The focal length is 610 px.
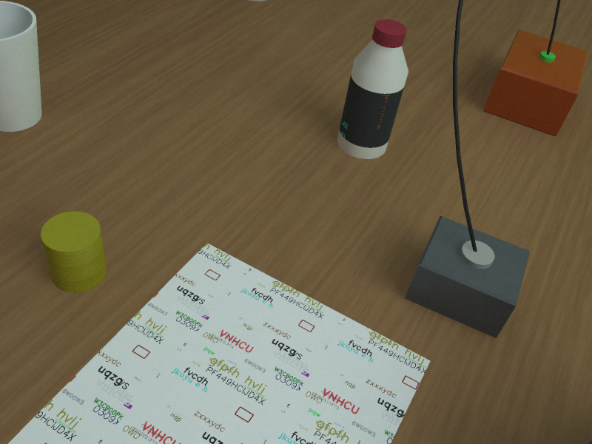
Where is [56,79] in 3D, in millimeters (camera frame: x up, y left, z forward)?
(157, 264, 673)

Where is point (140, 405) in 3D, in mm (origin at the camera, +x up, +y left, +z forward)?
(-125, 106, 416)

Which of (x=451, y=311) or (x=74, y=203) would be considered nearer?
(x=451, y=311)

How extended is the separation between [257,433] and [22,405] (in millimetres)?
157

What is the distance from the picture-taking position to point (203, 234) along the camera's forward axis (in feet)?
1.755

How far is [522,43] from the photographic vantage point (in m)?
0.741

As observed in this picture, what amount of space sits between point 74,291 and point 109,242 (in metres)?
0.058

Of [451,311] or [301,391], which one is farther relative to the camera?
[451,311]

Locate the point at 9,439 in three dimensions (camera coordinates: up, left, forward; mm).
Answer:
(-139, 183, 389)

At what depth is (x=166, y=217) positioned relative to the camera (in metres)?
0.544

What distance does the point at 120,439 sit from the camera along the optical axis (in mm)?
397

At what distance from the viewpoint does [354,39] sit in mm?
823

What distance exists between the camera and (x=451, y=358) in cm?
47.5

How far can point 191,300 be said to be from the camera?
48.3 centimetres

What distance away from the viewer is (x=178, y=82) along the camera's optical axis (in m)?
0.698

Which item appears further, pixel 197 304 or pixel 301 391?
pixel 197 304

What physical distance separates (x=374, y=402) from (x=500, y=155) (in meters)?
0.356

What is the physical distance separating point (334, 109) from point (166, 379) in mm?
384

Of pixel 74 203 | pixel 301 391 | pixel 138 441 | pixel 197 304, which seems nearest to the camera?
pixel 138 441

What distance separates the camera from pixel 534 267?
1.828ft

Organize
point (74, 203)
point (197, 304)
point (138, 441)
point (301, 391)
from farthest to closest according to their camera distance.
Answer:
point (74, 203)
point (197, 304)
point (301, 391)
point (138, 441)

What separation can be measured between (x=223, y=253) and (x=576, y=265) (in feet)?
1.070

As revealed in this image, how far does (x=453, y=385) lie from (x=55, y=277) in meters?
0.313
